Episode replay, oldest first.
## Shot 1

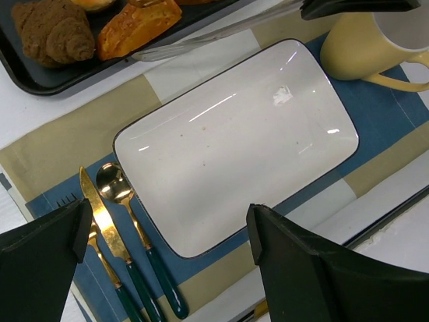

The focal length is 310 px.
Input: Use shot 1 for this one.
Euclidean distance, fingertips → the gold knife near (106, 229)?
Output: approx 197 millimetres
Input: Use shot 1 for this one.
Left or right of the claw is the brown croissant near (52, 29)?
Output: Hmm, left.
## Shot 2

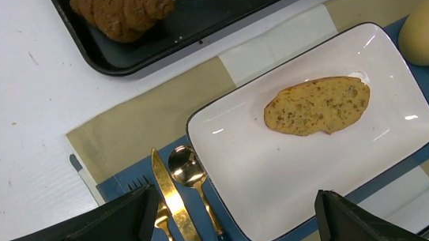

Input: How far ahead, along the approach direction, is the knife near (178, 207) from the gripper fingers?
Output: Roughly 88 millimetres.
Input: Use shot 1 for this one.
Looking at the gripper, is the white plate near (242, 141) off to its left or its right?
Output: Should be right.
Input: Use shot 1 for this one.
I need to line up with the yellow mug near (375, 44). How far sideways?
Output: 190 millimetres right, approximately.
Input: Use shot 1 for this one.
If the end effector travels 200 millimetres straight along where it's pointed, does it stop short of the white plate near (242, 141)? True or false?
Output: false
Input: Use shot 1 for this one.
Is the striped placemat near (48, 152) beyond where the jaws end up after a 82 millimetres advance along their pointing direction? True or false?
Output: true
